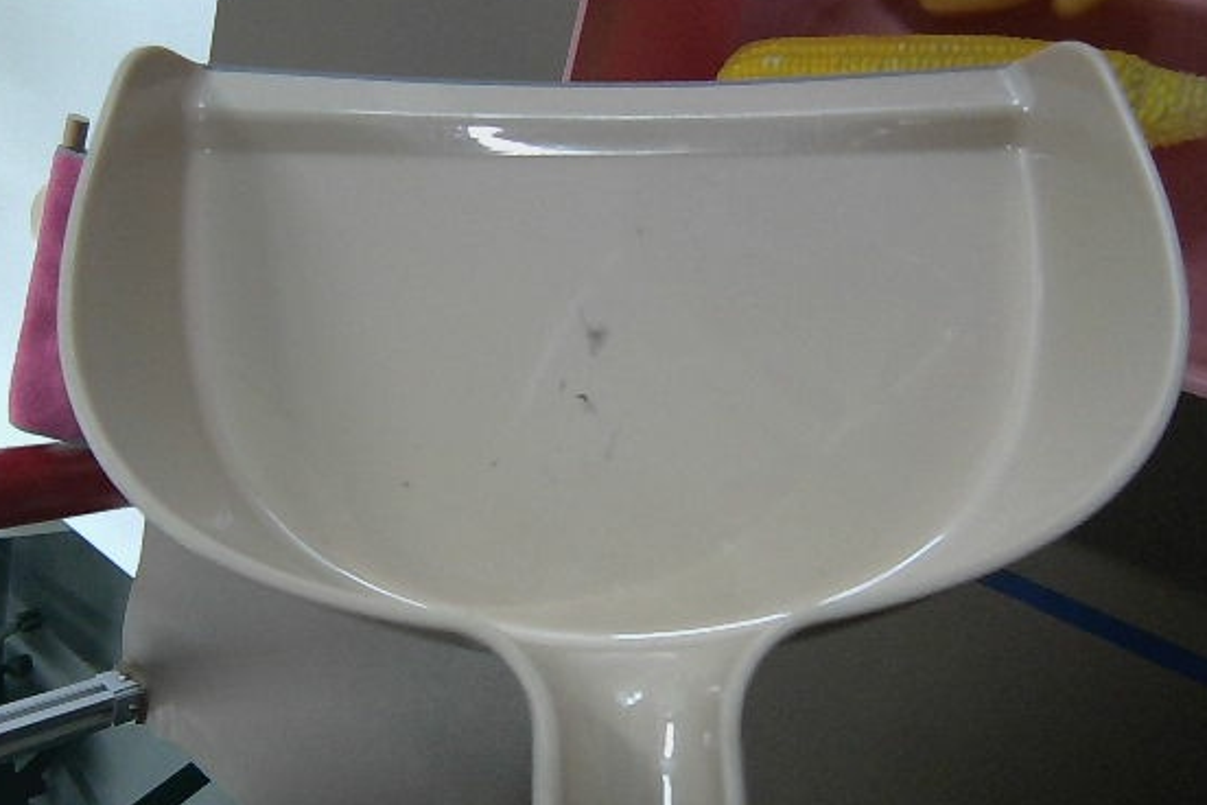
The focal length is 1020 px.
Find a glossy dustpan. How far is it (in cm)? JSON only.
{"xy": [611, 381], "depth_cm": 23.1}
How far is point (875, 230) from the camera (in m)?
0.243
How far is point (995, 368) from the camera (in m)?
0.228
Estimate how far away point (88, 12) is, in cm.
94.5
